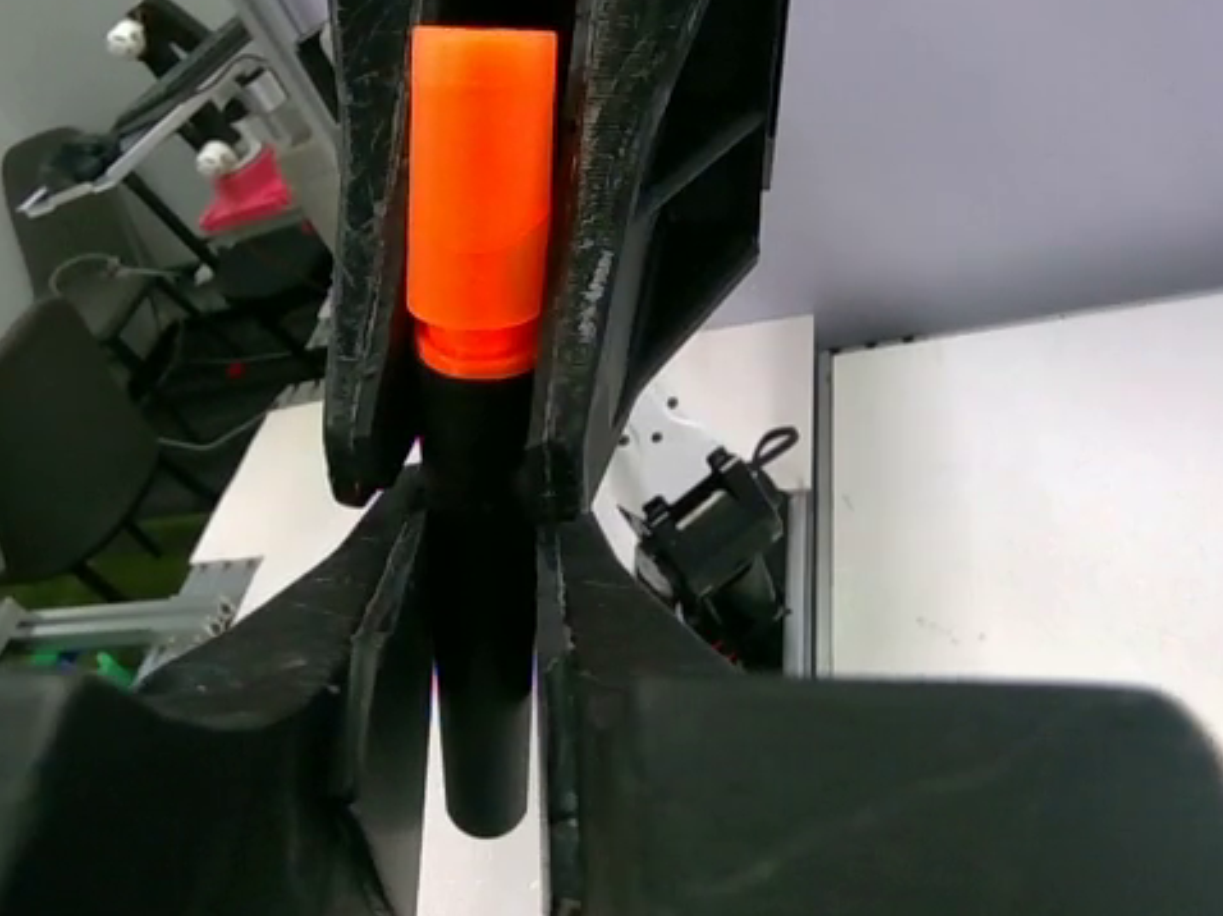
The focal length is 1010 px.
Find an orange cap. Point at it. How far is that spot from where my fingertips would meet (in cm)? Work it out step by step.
Where the fingertips would meet: at (489, 490), depth: about 14.9 cm
Orange cap: at (482, 80), depth: about 10.2 cm
Forward = object depth - fingertip depth = 10.2 - 14.9 = -4.7 cm
Right of the fingertips: about 0.1 cm
Down from the fingertips: about -4.8 cm
Total distance = sqrt(forward^2 + right^2 + down^2) = sqrt((-4.7)^2 + 0.1^2 + (-4.8)^2) = 6.7 cm
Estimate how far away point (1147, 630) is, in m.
0.56
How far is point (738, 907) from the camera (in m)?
0.03
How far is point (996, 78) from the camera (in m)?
0.69
